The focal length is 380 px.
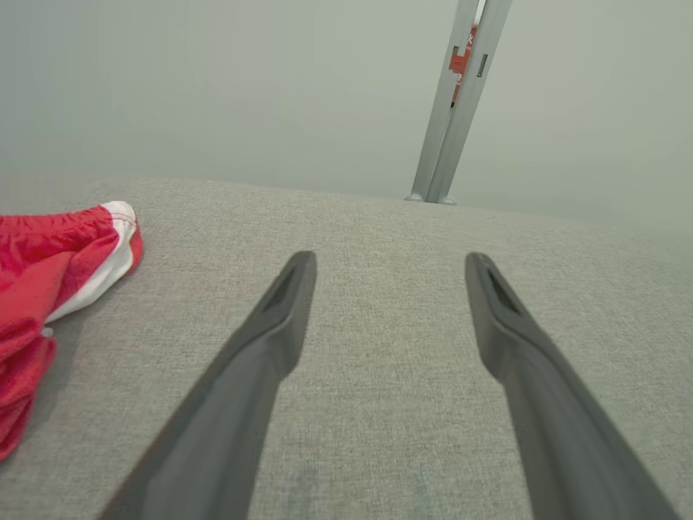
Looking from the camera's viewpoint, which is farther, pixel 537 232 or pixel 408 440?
pixel 537 232

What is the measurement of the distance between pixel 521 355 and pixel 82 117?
2.434 ft

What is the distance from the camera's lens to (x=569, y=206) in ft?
2.451

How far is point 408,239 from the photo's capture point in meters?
0.317

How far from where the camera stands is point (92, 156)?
644 millimetres

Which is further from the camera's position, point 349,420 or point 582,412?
point 349,420

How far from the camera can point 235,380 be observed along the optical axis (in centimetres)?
6.9

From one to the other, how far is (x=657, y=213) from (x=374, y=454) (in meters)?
0.926

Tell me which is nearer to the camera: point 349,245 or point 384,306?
point 384,306

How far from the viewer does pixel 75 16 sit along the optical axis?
20.64 inches

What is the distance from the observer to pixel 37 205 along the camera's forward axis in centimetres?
29.9

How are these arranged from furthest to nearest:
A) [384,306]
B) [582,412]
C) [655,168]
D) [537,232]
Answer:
[655,168]
[537,232]
[384,306]
[582,412]

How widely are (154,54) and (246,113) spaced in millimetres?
150

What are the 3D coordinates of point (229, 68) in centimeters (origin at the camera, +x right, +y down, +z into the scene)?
(-17.8, -29.3, 57.3)

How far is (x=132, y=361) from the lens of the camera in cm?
19.3

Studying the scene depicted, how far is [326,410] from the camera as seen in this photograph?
7.18 inches

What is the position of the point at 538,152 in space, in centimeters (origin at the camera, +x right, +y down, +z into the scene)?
(36.4, -20.5, 67.4)

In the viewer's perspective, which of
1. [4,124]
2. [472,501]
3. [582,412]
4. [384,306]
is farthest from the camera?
[4,124]

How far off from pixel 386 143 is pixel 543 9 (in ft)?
1.045

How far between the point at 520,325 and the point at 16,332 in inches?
7.20

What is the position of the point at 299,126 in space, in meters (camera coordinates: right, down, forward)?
(-0.079, -0.225, 0.630)

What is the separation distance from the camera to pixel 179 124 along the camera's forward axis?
620 mm

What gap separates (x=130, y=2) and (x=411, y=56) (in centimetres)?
40.9
